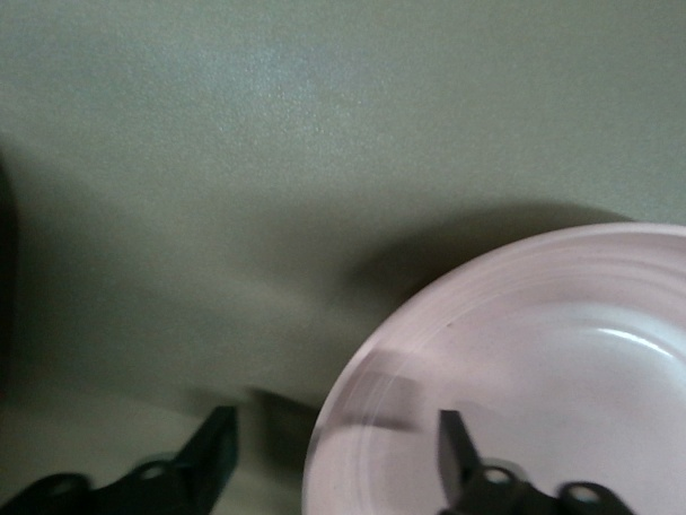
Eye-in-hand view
[request] Would you say the end effector should go up or down, in its camera view, to point directly at the plate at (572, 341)? Reply in plain English.
[reply] Up, in the image.
[request] The plate on the left side of the tool?
[reply] No
